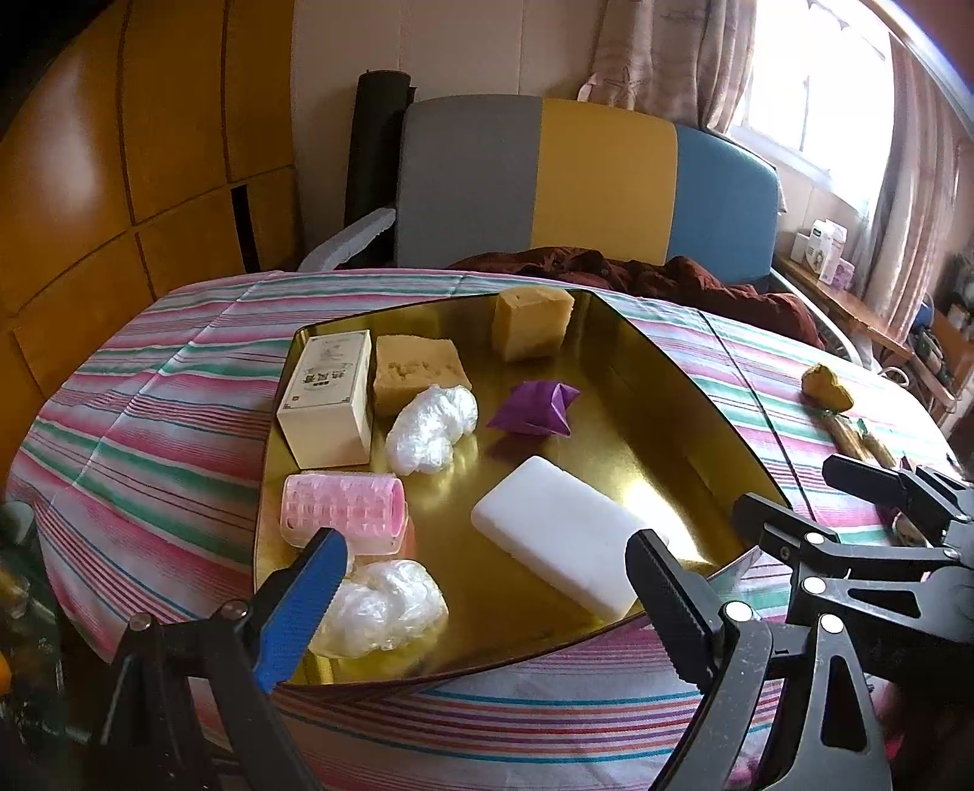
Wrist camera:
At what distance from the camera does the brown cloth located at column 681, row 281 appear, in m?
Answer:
Approximately 0.716 m.
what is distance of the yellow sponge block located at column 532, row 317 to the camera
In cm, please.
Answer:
Approximately 29.4 cm.
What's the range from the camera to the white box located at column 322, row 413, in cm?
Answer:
Approximately 20.9 cm.
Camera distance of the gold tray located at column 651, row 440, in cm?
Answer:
Approximately 26.7 cm.
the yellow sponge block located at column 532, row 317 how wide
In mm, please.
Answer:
Approximately 64 mm.
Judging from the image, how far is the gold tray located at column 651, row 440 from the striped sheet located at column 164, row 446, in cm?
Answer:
Approximately 41.7 cm.
